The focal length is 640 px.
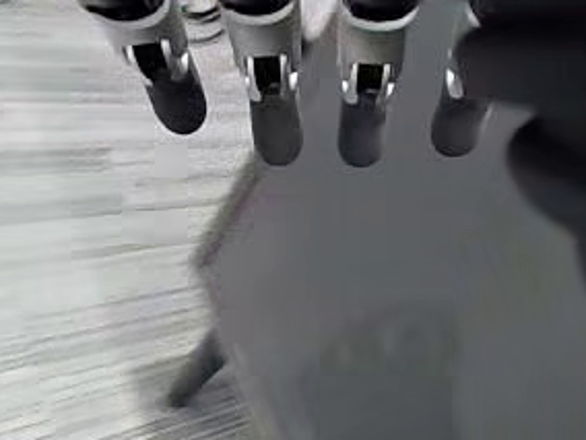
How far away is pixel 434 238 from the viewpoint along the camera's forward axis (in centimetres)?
30.2

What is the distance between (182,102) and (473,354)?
193 millimetres

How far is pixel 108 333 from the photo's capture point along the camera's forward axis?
0.660 meters

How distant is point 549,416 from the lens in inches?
10.16

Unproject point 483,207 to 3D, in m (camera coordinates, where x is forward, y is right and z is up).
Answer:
(0.277, 0.085, 0.005)

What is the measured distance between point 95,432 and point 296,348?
0.972 feet

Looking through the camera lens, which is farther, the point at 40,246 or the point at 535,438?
the point at 40,246

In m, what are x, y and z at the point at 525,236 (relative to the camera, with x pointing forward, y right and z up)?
(0.262, 0.098, -0.008)

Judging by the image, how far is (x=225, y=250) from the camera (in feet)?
1.514

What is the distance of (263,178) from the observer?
1.359 ft

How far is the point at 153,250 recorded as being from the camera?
2.445 feet

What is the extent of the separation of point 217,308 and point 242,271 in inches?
2.01

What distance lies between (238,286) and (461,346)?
0.648 ft

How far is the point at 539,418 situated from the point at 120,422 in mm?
456

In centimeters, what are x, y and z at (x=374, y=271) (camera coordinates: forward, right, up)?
(33.7, 4.4, -2.9)

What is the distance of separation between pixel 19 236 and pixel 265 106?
0.594 metres

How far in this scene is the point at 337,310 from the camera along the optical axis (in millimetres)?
365

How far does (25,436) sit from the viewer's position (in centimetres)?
57.1

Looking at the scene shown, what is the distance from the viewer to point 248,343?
1.464 ft
